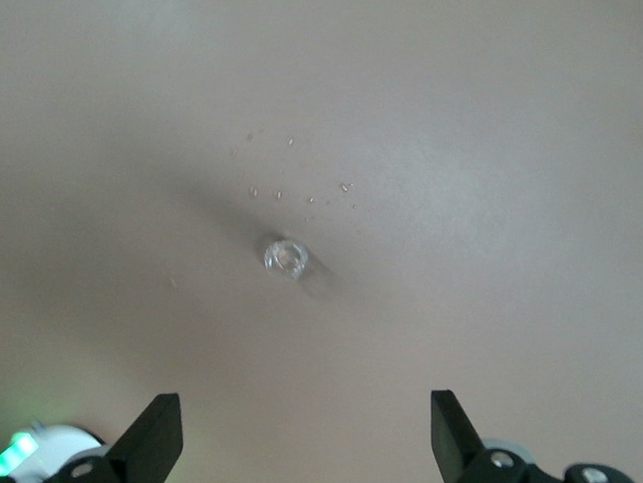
1. How far would I have to move to get from the spot at pixel (624, 0) to the tumbler at (287, 256) in a straight line?
about 21.5 in
2. Which object has the greater depth, the spot at pixel (94, 349) or the spot at pixel (493, 116)?
the spot at pixel (94, 349)
3. Depth order question: does the spot at pixel (624, 0) come after the spot at pixel (531, 468) going away from the camera? Answer yes or no.
yes
4. How far is the tumbler at (287, 256) from me, looking through this camera?
about 23.7 in
5. Determine whether the spot at pixel (321, 233) is located at a distance greater than 10 in from the camera. Answer yes or no.
yes
6. camera to the spot at pixel (276, 394) distance pls
about 24.8 in
